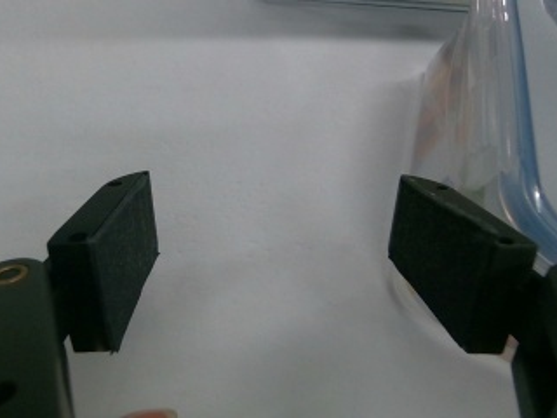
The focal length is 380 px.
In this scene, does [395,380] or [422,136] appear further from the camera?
[422,136]

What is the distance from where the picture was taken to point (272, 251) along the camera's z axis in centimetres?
14.0

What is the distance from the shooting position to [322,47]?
0.755 feet

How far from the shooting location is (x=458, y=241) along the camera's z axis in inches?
3.36

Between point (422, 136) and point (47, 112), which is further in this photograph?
point (422, 136)

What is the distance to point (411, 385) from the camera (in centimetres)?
13.3

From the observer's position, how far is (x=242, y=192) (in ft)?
0.492

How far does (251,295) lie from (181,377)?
0.112ft

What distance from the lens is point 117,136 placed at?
14.3 centimetres

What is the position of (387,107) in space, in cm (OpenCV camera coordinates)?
(6.2, -5.8, 22.1)

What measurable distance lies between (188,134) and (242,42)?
0.257 feet

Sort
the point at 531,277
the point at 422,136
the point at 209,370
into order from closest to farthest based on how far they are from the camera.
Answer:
the point at 531,277 → the point at 209,370 → the point at 422,136

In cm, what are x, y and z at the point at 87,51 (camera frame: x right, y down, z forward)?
(-8.4, -7.0, 16.0)

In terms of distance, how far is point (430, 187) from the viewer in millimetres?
99

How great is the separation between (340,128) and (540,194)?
105mm

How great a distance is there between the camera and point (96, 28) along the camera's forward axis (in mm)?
169

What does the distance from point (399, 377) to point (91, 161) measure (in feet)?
0.439

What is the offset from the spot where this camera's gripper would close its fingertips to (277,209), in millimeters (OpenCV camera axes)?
(-2, -2, 40)

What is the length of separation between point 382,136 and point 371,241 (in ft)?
0.228

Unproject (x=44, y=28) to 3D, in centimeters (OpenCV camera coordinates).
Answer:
(-10.4, -8.0, 15.9)

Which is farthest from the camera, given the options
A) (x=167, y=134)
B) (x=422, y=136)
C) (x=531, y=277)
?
(x=422, y=136)

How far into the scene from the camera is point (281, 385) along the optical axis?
0.379 ft

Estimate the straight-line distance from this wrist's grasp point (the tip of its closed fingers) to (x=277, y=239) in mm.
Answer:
34

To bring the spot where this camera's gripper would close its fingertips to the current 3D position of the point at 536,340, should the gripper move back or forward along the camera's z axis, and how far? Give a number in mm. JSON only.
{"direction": "back", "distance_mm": 39}

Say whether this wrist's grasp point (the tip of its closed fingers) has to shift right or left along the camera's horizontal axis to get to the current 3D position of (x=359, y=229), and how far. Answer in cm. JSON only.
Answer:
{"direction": "right", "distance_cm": 3.3}

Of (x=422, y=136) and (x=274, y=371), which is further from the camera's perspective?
(x=422, y=136)

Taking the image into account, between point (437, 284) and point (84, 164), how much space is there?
0.121 meters
